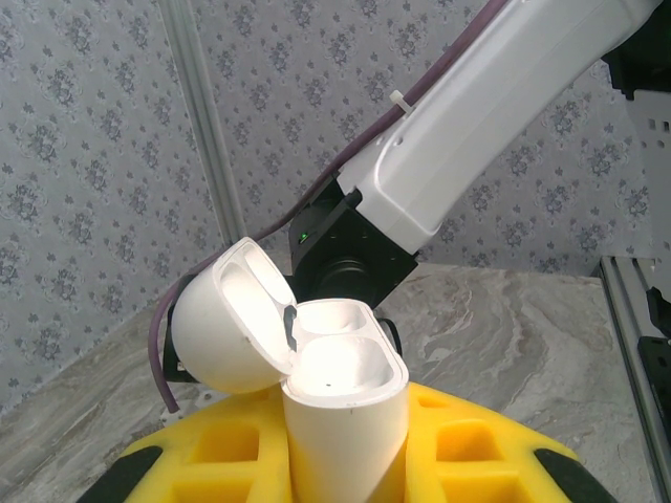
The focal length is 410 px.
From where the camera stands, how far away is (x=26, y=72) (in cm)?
54.2

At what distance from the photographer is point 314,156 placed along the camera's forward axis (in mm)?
795

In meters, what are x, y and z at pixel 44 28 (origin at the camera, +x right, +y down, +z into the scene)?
(-0.407, -0.307, 0.559)

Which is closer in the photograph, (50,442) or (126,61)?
(50,442)

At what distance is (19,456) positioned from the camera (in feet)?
1.499

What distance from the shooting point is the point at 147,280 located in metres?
0.745

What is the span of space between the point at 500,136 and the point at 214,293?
0.211m

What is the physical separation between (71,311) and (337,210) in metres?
0.568

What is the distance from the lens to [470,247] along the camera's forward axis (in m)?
0.759

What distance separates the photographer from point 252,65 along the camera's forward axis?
2.476ft

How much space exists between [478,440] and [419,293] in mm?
587

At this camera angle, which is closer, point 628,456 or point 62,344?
point 628,456

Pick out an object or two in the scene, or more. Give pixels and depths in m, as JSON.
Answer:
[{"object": "lid", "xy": [225, 325], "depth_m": 0.059}, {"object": "wells", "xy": [336, 362], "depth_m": 0.071}]

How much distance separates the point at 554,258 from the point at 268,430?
0.748 metres

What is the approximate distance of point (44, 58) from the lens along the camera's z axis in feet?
1.843

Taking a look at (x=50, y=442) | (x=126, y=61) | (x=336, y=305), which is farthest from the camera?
(x=126, y=61)

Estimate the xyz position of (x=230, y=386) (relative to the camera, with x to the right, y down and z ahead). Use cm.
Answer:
(-1.8, 2.2, 6.7)

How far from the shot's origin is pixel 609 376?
0.455 m
